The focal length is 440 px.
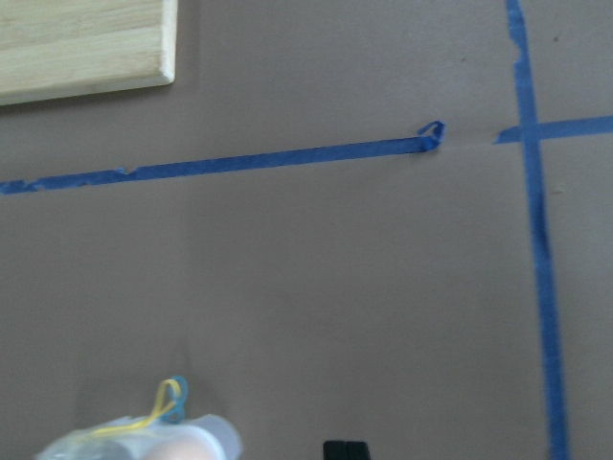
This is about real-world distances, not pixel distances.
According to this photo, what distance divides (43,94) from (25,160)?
2.02 inches

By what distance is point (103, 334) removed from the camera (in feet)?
0.981

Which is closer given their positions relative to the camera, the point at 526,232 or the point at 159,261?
the point at 526,232

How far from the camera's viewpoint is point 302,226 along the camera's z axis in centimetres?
28.6

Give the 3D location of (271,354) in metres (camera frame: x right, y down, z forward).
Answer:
(-0.023, 0.079, 0.277)

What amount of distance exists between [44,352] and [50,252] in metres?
0.069

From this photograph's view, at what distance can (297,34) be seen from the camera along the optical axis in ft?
1.005

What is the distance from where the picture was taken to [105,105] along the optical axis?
32.5 cm

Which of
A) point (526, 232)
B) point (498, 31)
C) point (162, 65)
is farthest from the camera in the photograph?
point (162, 65)

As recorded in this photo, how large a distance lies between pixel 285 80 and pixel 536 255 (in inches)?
7.65

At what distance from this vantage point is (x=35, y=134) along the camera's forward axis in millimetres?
332

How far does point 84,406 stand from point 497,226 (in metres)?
0.289

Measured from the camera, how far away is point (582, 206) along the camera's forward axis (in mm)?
259

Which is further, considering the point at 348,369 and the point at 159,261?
the point at 159,261

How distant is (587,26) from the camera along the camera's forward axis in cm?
27.3

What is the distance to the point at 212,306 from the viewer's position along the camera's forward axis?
0.288m

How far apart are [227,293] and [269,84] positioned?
0.474 ft

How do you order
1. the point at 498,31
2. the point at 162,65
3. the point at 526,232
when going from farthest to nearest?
the point at 162,65, the point at 498,31, the point at 526,232

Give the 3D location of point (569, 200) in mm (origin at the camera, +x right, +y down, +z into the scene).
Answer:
(154, -16, 260)

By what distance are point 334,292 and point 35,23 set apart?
292 mm

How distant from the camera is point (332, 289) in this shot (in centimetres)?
27.6

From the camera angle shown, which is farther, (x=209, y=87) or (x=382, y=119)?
(x=209, y=87)

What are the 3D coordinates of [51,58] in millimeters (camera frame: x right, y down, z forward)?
(-185, -122, 318)
